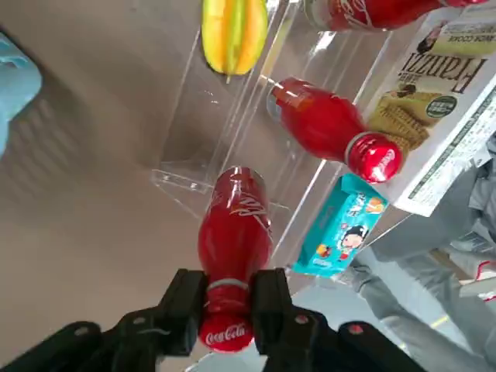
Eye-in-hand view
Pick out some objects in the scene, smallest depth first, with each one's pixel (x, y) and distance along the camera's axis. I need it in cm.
biscuit box: [437, 102], 20.6 cm
biscuit box: [339, 230], 28.8 cm
clear acrylic display rack: [215, 125], 41.1 cm

